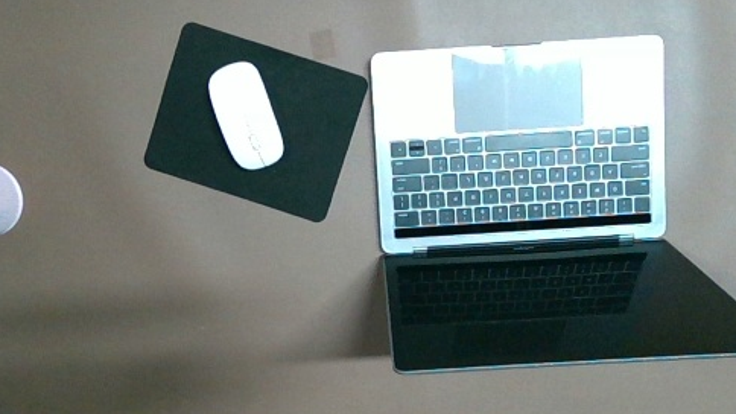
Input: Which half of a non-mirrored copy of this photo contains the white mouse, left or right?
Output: Left.
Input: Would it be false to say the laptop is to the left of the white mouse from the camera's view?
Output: Yes.
